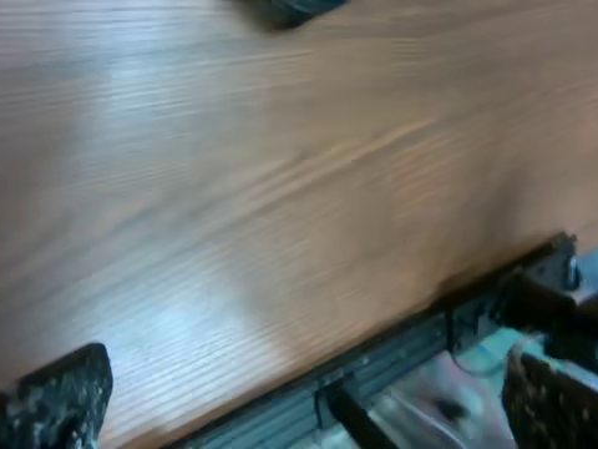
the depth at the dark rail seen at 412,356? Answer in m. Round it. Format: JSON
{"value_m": 0.43}
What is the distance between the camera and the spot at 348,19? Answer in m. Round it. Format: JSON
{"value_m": 0.31}
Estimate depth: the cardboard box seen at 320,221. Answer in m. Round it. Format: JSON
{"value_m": null}
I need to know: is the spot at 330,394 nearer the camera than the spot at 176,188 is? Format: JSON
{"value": false}
